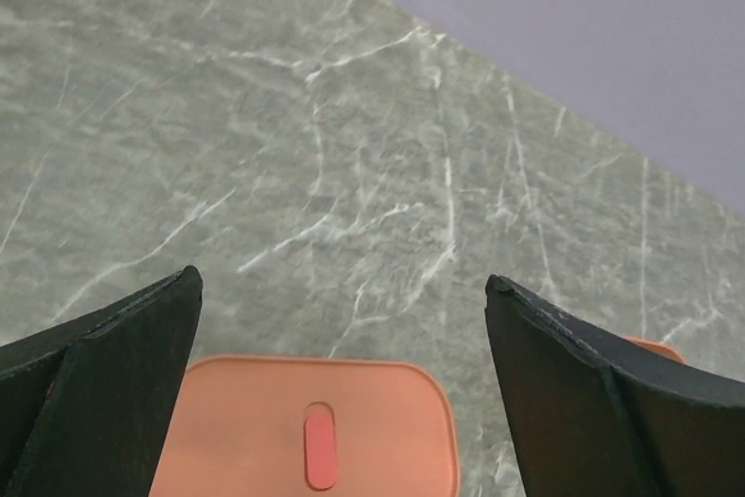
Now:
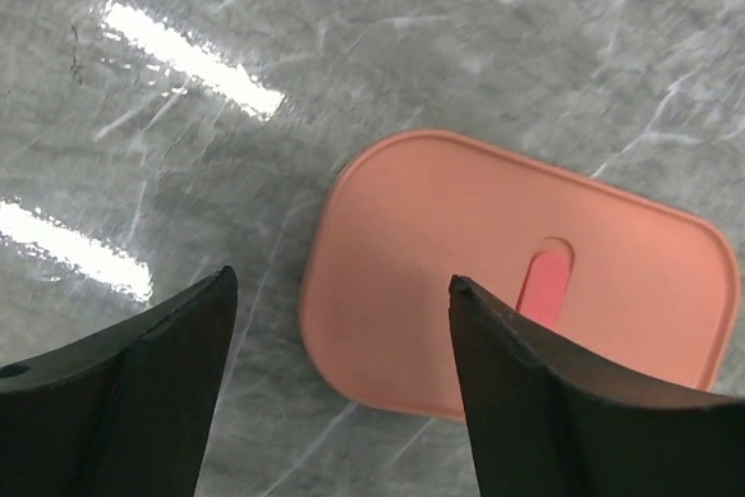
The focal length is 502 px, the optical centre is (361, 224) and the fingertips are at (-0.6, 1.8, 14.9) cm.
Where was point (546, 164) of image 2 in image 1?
[295, 357]
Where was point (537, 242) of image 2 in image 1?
[303, 410]
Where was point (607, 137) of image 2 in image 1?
[330, 330]
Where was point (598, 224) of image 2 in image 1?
[342, 385]
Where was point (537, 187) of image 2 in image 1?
[293, 373]
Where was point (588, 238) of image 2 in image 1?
[338, 396]
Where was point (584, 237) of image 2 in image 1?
[335, 396]
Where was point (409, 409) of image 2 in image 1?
out of view
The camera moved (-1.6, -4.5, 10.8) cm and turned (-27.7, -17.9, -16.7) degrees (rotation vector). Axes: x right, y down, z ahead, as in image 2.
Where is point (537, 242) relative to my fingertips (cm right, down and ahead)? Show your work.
Same point in image 1: (303, 410)
Lens distortion: small
Without the rotation = (303, 410) rotated by (27.7, 17.9, 16.7) degrees = (447, 160)
Disparity in x = 447 - 537 = -90 px
Pixels from centre = 447 - 361 = 86 px
Depth = (focal length · move right - pixels from centre · move ahead) / disparity = (502 · (-1.6) - 86 · 10.8) / (-90) = (-803.2 - 928.8) / (-90) = -1732 / (-90) = 19.2 cm
Right of the camera = (x - centre x) · depth / focal length = (537 - 361) · 19.2 / 502 = 6.7 cm
Down from the camera = (y - centre y) · depth / focal length = (242 - 224) · 19.2 / 502 = 0.7 cm
Offset = (right, down, depth) - fingertips = (6.7, 0.7, 19.2) - (-0.6, 1.8, 14.9) = (7.3, -1.1, 4.3) cm
Between the fingers? no
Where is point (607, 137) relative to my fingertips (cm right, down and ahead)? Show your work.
Same point in image 1: (330, 330)
Lens distortion: small
Without the rotation = (330, 330) rotated by (27.7, 17.9, 16.7) degrees = (498, 93)
Disparity in x = 498 - 607 = -109 px
Pixels from centre = 498 - 361 = 137 px
Depth = (focal length · move right - pixels from centre · move ahead) / disparity = (502 · (-1.6) - 137 · 10.8) / (-109) = (-803.2 - 1479.6) / (-109) = -2282.8 / (-109) = 20.9 cm
Right of the camera ≈ 10.4 cm
Down from the camera ≈ -3.7 cm
Offset = (right, down, depth) - fingertips = (10.4, -3.7, 20.9) - (-0.6, 1.8, 14.9) = (11.0, -5.5, 6.0) cm
Between the fingers? no
